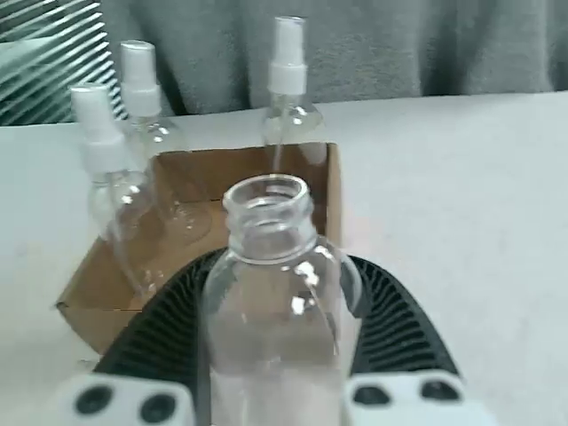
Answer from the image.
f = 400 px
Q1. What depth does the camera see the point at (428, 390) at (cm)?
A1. 7.8 centimeters

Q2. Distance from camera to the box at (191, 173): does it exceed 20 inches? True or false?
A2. False

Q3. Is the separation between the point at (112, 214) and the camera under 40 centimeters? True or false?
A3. True

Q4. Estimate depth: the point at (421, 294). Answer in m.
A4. 0.275 meters

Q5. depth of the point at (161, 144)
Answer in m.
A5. 0.302 meters

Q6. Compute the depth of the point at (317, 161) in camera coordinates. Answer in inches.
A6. 12.4 inches

